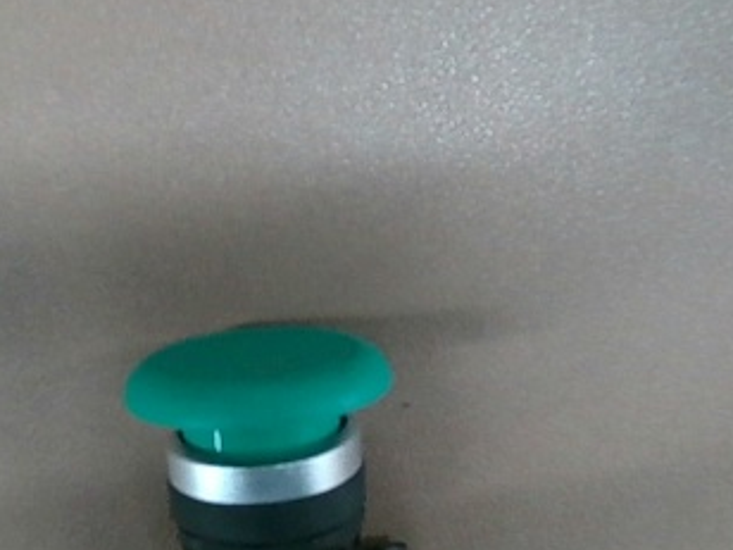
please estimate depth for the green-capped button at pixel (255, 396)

0.137 meters

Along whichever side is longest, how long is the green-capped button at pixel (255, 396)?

0.039 meters

